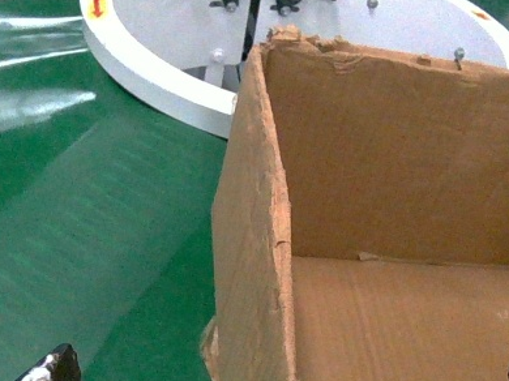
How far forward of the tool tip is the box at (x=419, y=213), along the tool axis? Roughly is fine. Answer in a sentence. The box at (x=419, y=213) lies ahead of the gripper tips, along the gripper axis, by 0.31 meters.
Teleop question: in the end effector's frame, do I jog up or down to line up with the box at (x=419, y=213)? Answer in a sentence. In the gripper's frame, the vertical direction toward the box at (x=419, y=213) is down.
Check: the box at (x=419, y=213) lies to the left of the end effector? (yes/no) No.
